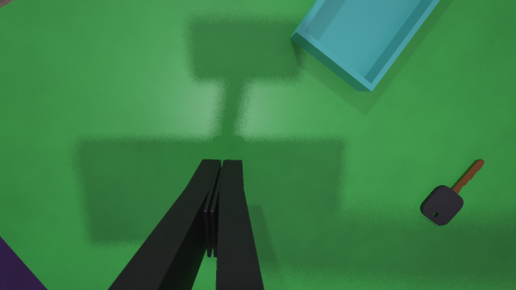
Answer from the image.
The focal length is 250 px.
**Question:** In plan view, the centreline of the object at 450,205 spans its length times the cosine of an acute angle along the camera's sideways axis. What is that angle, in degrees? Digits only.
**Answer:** 54

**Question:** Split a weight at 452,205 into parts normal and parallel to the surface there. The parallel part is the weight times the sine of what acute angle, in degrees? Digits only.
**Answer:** 0

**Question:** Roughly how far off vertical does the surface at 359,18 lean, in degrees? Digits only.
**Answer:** 90

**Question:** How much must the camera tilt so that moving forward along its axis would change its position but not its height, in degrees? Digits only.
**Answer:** 76

